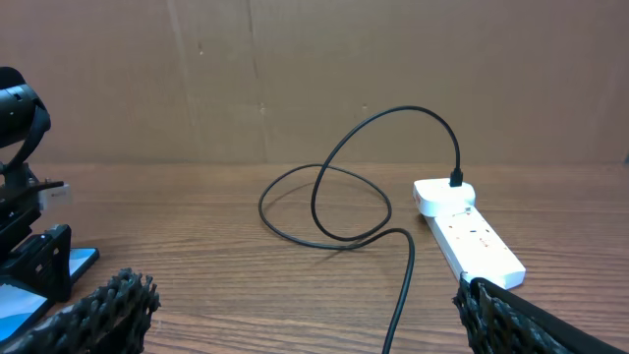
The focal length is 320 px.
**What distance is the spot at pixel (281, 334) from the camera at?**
About 290 millimetres.

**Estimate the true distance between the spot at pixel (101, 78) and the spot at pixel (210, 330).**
Estimated: 561 millimetres.

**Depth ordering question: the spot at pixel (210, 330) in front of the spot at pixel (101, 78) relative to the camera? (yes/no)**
yes

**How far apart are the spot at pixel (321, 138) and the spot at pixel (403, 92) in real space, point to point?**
Best guess: 168 millimetres.

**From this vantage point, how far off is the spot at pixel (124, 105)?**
Somewhere near 637 millimetres.

